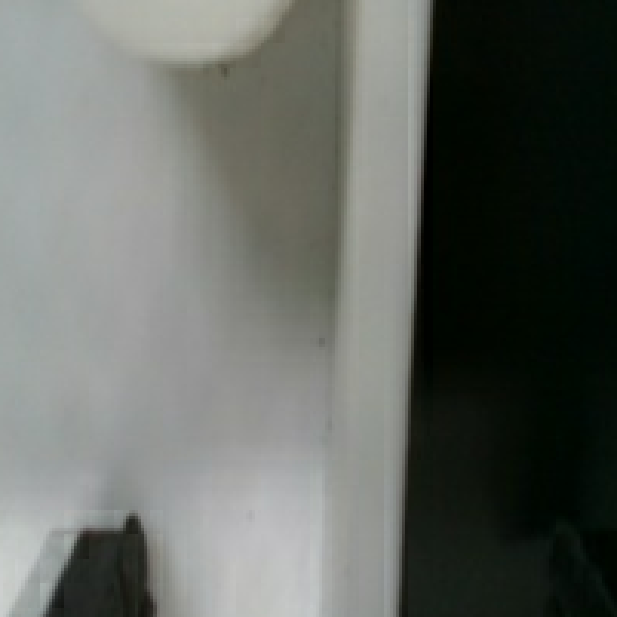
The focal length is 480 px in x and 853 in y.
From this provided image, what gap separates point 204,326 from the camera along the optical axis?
0.256ft

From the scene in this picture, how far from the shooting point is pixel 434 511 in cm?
8.9

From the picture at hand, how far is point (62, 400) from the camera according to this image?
79 mm

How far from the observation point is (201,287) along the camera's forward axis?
77 mm

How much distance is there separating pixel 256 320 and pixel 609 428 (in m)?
0.065

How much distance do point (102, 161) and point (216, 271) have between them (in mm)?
19

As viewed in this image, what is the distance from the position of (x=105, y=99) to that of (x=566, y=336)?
7.9 centimetres

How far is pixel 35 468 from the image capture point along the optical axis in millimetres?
81

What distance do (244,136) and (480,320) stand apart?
44 mm

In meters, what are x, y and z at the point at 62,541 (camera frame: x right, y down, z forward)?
(-0.041, 0.022, 0.083)

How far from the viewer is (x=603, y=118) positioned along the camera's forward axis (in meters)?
0.079

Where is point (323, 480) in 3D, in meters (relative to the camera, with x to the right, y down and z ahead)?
(0.003, 0.016, 0.082)

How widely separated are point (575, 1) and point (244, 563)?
75 millimetres

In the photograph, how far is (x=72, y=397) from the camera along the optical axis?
0.079m

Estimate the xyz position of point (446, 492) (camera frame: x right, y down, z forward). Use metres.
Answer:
(0.025, 0.019, 0.088)

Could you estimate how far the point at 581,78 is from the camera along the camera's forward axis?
7.8 centimetres

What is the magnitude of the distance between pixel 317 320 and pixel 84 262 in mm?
37

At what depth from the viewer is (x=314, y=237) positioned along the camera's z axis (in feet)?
0.250
